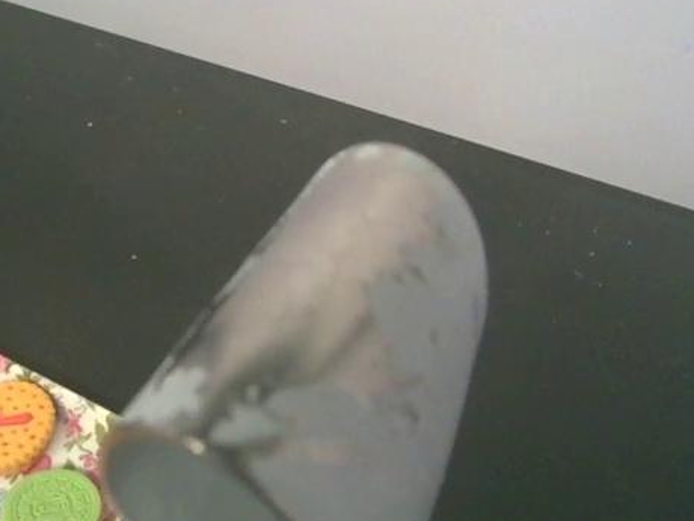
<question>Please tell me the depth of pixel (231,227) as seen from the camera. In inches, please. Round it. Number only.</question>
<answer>17</answer>
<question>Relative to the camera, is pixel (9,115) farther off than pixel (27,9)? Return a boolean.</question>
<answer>false</answer>
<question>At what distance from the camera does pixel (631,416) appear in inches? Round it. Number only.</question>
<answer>15</answer>
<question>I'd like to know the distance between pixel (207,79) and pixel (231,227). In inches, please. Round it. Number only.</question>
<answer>7</answer>
